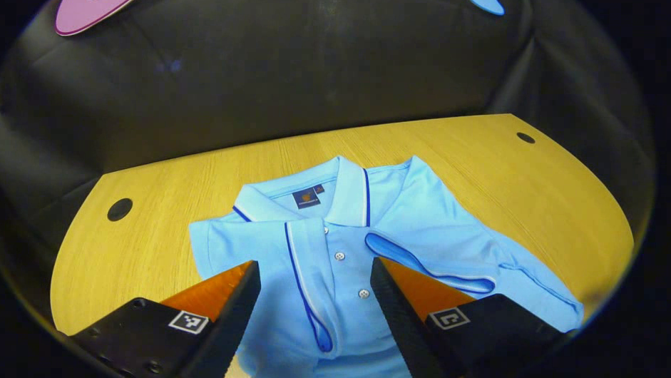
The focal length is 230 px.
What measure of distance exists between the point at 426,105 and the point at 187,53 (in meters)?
0.465

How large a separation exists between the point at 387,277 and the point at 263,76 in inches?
13.05

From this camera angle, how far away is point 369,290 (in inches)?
6.89

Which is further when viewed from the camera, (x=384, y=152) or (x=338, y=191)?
(x=384, y=152)

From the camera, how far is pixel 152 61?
200 mm

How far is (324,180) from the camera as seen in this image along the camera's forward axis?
29.3cm

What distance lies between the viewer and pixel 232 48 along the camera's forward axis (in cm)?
24.1

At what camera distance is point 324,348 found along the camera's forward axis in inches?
5.18

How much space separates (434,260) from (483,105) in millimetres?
544

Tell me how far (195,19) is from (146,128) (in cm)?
21.8

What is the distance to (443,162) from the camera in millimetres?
344

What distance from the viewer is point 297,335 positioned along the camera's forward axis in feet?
0.460

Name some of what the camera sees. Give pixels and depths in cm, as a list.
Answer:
- wooden counter (156, 254): 19.2 cm
- light blue polo shirt (398, 247): 19.7 cm

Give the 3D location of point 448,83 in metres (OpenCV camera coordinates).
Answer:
(0.256, -0.255, 0.405)

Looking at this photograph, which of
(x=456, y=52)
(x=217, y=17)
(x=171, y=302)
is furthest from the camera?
(x=456, y=52)

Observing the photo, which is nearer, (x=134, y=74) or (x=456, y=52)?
(x=134, y=74)

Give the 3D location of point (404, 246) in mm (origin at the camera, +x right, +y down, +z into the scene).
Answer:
(65, 61, 201)

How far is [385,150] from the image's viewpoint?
368 millimetres
